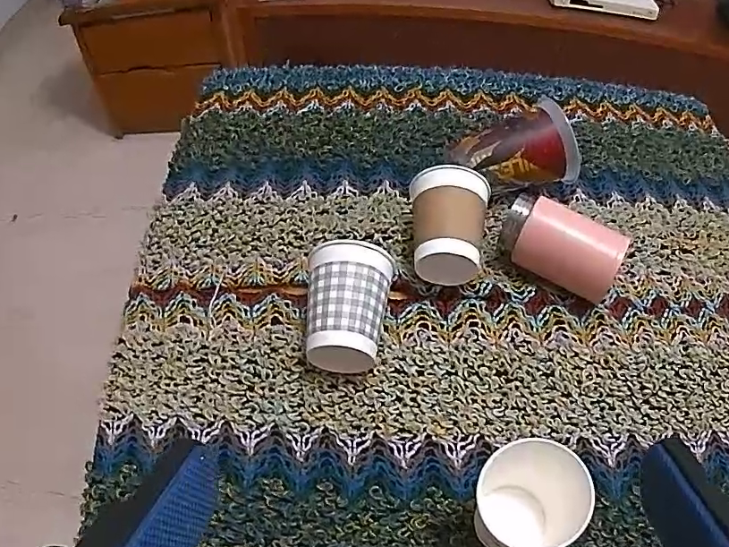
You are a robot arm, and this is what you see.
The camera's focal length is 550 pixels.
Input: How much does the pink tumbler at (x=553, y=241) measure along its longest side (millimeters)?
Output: About 104 millimeters.
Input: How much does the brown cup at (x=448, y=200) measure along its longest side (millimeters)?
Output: About 101 millimeters.
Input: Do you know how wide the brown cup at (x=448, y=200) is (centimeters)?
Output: About 5.7 centimeters, judging by the image.
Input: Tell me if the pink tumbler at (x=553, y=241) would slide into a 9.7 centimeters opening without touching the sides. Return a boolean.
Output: True
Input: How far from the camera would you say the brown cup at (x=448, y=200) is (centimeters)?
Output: Depth: 44.6 centimeters.
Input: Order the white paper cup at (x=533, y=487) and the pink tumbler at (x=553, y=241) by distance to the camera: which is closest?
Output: the white paper cup
